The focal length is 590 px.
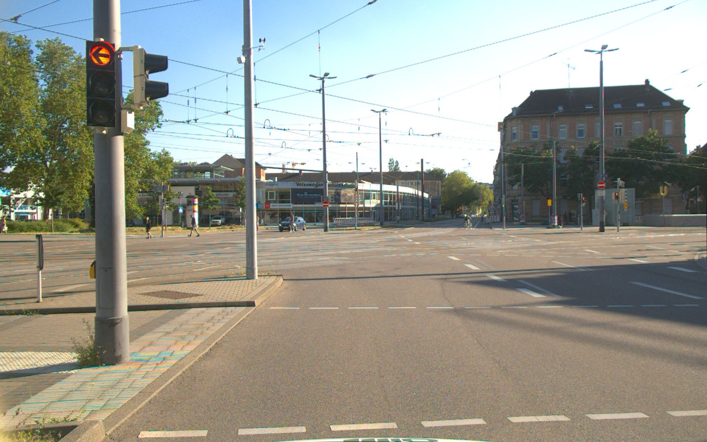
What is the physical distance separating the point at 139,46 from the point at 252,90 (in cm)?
745

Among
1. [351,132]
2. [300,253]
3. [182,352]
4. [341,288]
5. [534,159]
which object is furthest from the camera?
[534,159]

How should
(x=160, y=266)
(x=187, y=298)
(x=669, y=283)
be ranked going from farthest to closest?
(x=160, y=266), (x=669, y=283), (x=187, y=298)

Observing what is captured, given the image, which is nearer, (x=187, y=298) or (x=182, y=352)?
(x=182, y=352)

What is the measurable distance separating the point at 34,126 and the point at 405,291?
2162 inches

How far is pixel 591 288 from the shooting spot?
44.8ft

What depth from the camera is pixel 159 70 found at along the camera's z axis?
630cm

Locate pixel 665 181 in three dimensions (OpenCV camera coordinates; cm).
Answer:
(4089, -463, 7950)

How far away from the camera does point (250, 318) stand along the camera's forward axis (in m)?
9.12

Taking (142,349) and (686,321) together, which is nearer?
(142,349)

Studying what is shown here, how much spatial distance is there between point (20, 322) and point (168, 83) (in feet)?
16.9

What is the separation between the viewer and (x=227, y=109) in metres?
23.9

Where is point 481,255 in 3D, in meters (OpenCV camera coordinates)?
(4.71, 1.39, 22.98)

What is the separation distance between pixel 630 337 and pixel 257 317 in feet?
17.6

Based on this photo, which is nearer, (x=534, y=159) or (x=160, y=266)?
(x=160, y=266)

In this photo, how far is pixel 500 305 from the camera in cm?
1090

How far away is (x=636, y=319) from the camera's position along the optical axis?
956cm

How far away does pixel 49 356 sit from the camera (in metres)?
6.61

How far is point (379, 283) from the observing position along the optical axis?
555 inches

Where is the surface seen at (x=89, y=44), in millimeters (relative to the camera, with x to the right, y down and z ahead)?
(-2628, -1607, 5788)

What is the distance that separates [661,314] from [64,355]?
9.08 m

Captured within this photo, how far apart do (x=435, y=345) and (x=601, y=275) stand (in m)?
11.1

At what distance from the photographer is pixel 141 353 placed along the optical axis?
6706mm
